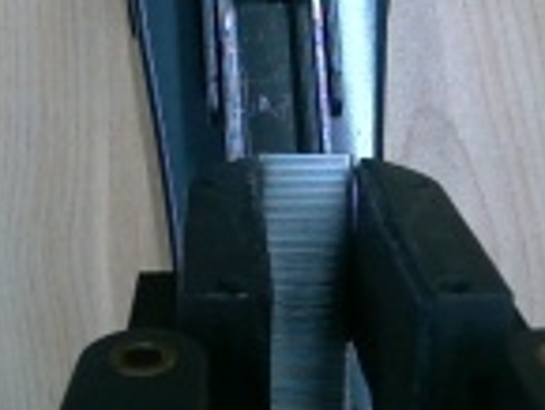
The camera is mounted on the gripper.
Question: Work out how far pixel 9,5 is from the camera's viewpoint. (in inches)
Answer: Around 6.8 inches.

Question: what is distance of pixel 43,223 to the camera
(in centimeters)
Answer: Around 17.1 centimeters.

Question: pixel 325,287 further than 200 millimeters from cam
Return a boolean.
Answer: False

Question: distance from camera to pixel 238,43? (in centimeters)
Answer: Around 13.8 centimeters.

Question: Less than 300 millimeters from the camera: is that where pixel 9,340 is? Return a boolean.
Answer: True

